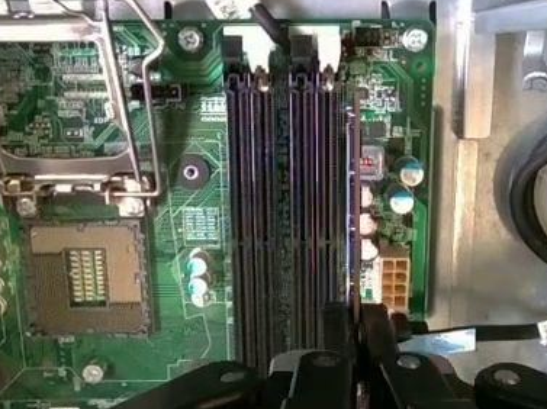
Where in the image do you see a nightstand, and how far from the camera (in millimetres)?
No nightstand in view, so I can't say.
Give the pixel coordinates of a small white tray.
I can't spot any small white tray.
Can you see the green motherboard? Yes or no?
Yes
